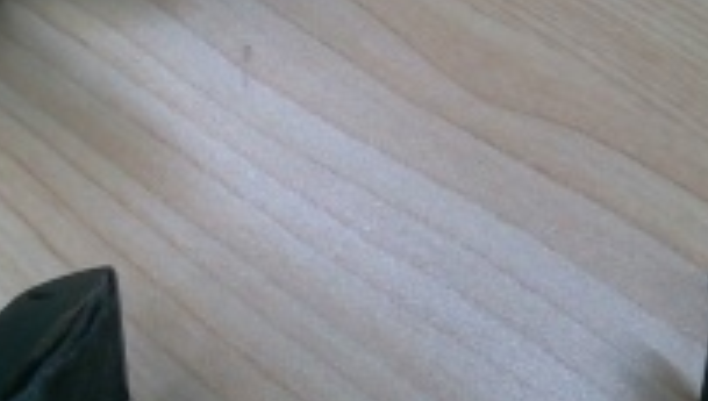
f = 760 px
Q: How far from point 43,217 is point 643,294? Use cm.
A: ~10cm
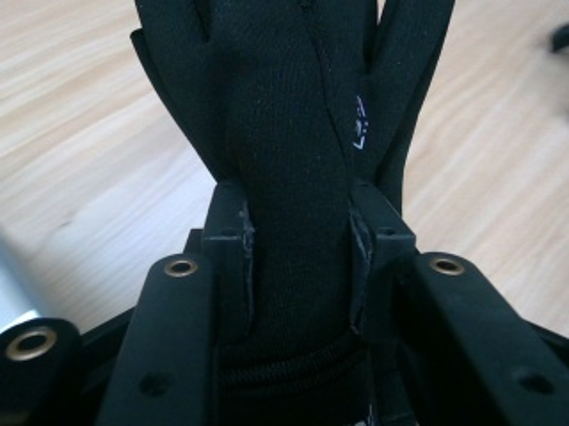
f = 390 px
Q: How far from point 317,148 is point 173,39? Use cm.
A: ~5cm
